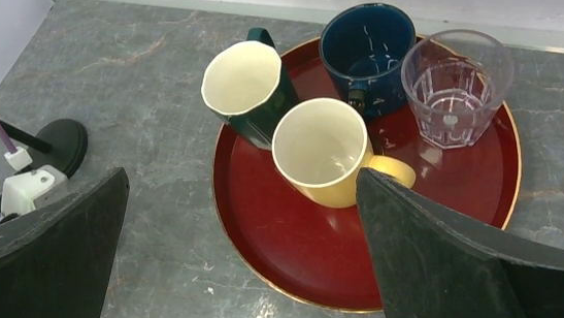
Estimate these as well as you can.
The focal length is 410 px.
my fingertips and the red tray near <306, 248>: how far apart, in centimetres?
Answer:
28.0cm.
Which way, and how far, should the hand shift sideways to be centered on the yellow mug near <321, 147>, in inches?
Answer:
Right: 2.7in.
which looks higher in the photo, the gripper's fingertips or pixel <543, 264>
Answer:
The gripper's fingertips.
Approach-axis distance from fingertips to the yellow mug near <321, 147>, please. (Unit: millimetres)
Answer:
132mm.
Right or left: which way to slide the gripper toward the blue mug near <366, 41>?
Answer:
Right.
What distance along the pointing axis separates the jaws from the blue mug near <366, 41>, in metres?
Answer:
0.263m.
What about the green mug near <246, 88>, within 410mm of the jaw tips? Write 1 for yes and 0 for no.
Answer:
1
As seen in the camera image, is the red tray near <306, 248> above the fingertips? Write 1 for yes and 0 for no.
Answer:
0.
